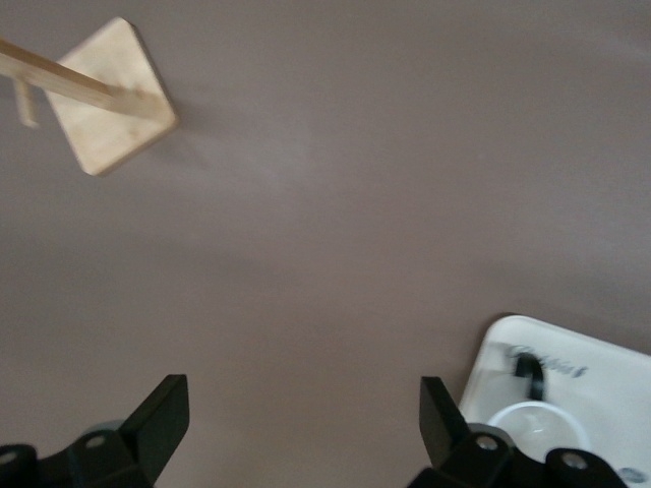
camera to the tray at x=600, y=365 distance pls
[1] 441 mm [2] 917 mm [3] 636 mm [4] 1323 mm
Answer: [1]
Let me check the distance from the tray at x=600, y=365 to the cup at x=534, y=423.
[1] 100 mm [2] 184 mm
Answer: [1]
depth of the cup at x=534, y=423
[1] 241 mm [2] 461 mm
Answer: [2]
